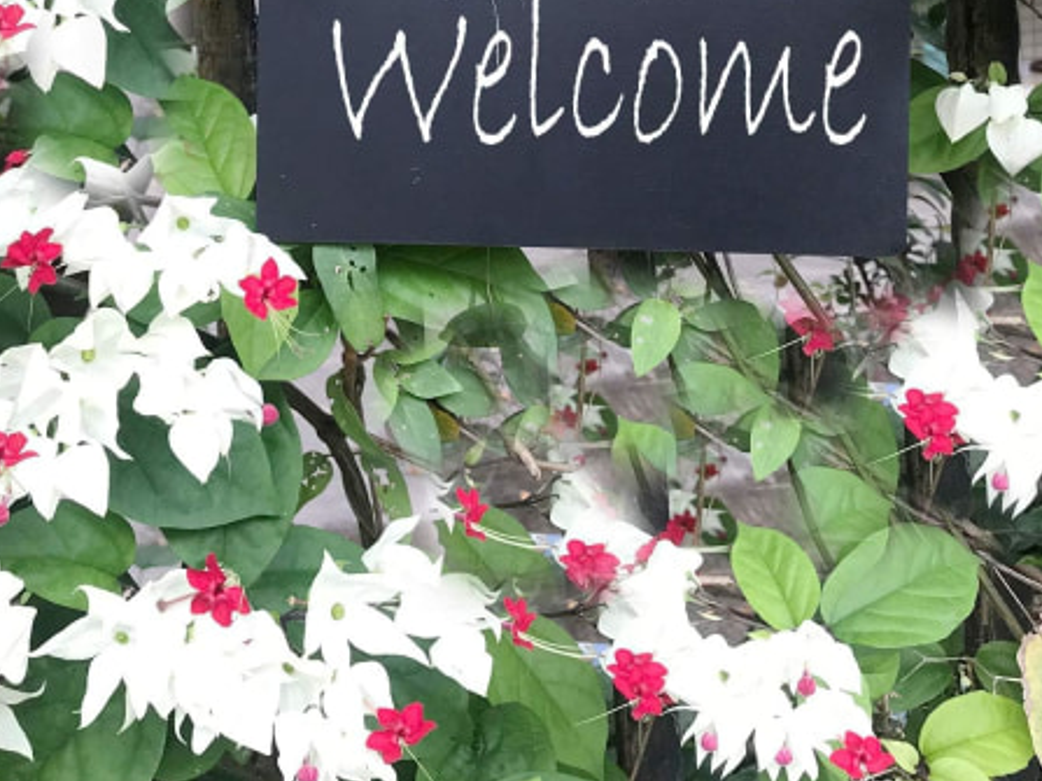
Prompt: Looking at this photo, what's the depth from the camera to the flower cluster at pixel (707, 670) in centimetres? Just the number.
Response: 74.5

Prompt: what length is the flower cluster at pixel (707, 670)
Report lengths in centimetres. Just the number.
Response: 13.3

